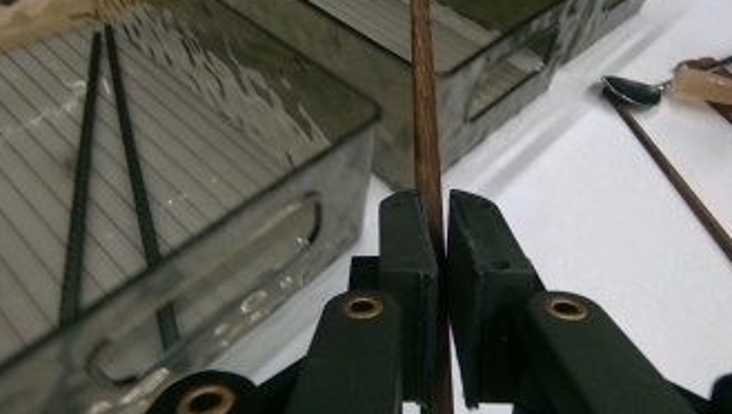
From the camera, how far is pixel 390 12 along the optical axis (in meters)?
0.357

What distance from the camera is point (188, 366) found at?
177 mm

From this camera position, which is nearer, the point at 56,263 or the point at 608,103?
the point at 56,263

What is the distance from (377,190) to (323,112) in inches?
2.42

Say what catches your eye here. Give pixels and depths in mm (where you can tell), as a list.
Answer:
- brown chopstick [426,101]
- spoon [630,90]: 306 mm

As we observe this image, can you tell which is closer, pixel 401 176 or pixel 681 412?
pixel 681 412

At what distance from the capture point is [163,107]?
271 mm

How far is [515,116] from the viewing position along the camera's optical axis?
0.972 ft

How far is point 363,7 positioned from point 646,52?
8.68 inches

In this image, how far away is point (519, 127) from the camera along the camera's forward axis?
0.952 feet

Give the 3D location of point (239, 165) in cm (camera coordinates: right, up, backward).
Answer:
(-6.4, 2.1, -25.0)

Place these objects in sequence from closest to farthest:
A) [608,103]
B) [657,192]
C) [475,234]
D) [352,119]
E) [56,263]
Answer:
[475,234]
[352,119]
[56,263]
[657,192]
[608,103]

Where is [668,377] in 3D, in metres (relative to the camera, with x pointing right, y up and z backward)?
(0.129, -0.073, -0.199)

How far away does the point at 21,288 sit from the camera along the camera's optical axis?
20.1 cm

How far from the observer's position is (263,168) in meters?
0.250

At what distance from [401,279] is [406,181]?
0.167 m

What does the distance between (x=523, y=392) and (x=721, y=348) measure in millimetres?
195

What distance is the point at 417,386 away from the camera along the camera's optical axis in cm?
8.0
